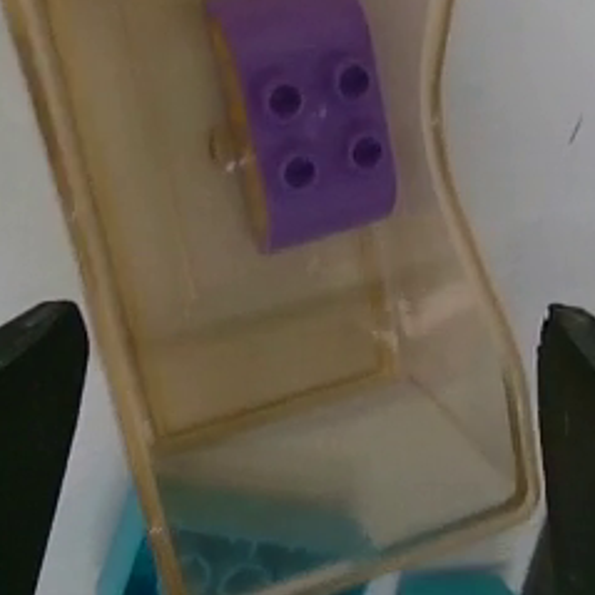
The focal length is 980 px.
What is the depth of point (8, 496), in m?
0.118
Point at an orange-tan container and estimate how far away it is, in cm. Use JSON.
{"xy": [322, 412], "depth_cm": 25.7}
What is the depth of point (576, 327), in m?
0.130
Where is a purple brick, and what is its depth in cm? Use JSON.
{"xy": [295, 56], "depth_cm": 20.6}
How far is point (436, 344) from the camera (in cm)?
26.4
